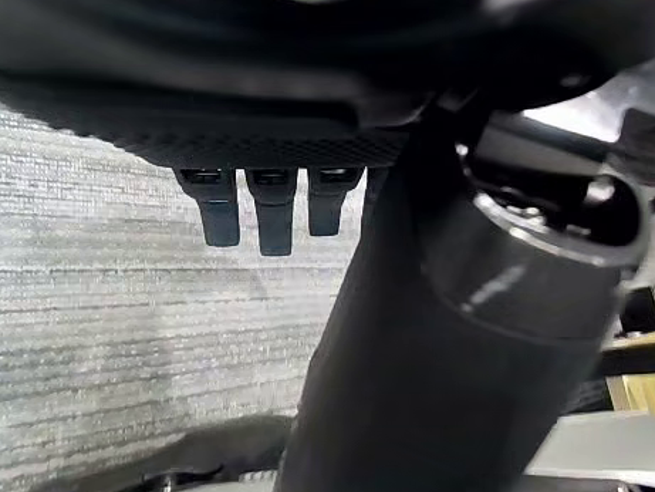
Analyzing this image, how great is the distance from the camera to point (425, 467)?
0.07 metres

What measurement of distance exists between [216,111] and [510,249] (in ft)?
0.15

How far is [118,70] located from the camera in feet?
0.18

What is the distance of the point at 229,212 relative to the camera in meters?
0.17

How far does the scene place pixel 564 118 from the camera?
6.2cm

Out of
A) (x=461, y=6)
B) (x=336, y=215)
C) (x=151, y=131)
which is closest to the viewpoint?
(x=461, y=6)

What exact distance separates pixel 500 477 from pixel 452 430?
0.01 metres

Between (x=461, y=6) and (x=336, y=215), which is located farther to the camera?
(x=336, y=215)

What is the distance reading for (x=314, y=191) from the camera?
142 millimetres

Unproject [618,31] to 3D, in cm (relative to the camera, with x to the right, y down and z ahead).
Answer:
(3.6, -2.6, 5.4)

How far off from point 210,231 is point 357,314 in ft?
0.44

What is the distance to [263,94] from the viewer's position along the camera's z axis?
61 millimetres

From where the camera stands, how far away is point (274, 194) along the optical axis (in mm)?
157

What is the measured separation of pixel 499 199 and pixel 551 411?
3.0 cm

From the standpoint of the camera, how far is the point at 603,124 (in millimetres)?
62

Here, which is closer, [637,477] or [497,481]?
[497,481]

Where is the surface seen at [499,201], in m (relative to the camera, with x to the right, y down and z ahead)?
(0.021, -0.005, 0.054)

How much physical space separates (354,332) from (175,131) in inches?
1.81

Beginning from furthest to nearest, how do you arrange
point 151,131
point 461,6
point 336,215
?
point 336,215 > point 151,131 > point 461,6

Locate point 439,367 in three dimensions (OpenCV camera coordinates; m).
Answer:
(0.015, 0.016, 0.058)

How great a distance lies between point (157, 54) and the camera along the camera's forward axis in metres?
0.05

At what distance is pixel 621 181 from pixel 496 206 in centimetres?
2.4
